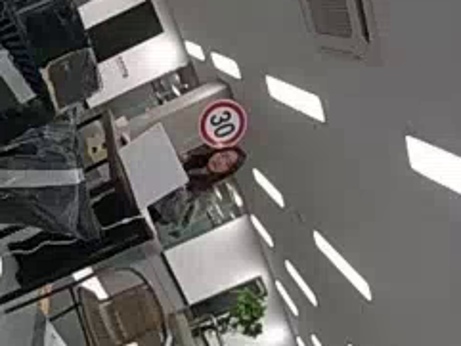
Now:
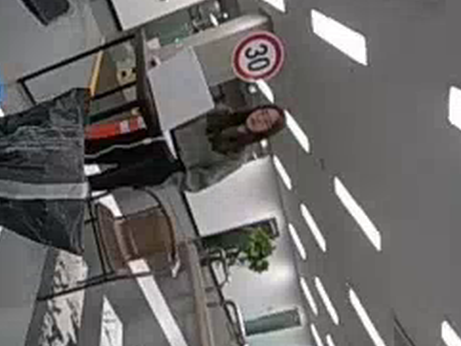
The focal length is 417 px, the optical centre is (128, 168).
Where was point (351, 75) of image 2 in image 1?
[313, 133]
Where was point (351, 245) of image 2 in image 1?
[341, 297]
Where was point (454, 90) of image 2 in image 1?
[410, 139]
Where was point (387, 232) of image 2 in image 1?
[374, 282]
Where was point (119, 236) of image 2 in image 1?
[106, 320]
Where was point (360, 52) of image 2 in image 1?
[317, 111]
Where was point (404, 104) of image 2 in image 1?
[366, 155]
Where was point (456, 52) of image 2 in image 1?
[404, 104]
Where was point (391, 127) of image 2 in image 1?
[358, 177]
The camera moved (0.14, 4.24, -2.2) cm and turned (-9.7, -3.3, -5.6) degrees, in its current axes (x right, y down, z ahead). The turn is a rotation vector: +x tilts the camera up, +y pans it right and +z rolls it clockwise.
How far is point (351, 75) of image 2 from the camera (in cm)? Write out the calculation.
Same point in image 1: (313, 133)
Lens distortion: small
Without the rotation = (313, 133) rotated by (9.7, 3.3, 5.6) degrees = (354, 79)
Parallax in y = 79 - 75 = 4 px, too small to triangulate
Depth: about 430.7 cm
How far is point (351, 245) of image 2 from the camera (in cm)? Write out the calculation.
Same point in image 1: (341, 297)
Lens distortion: small
Without the rotation = (341, 297) rotated by (9.7, 3.3, 5.6) degrees = (352, 246)
Parallax in x = 352 - 351 = 1 px, too small to triangulate
Depth: about 612.5 cm
